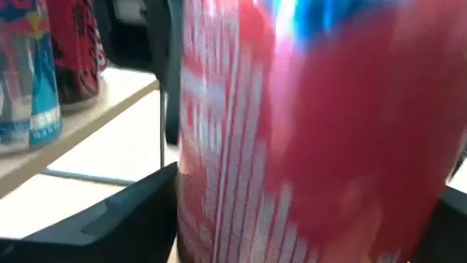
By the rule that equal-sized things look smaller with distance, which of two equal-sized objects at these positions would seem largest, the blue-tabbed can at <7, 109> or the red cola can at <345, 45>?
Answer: the red cola can
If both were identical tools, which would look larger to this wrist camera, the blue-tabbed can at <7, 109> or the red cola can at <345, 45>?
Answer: the red cola can
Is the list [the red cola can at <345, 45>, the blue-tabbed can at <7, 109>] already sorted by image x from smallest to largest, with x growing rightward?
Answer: no
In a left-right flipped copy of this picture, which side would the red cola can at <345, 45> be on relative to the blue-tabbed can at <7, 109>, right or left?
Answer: left
